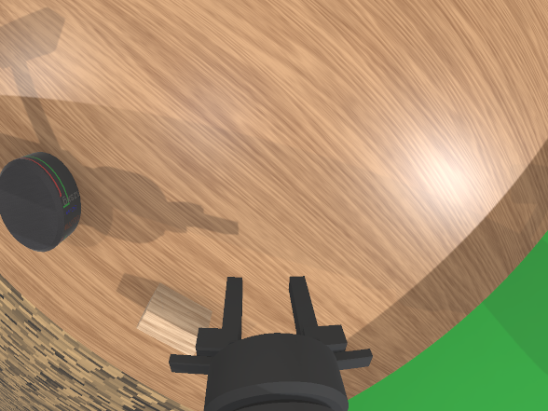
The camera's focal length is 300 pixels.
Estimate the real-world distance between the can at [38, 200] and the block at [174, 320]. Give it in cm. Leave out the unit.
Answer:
15
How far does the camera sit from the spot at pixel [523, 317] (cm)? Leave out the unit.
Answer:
28
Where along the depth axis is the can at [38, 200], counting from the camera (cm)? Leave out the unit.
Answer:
18
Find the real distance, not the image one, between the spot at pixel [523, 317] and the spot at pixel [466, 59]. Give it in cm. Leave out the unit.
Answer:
33
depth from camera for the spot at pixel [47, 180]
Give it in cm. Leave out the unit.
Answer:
18
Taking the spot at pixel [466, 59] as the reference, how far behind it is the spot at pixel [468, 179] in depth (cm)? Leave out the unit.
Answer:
4
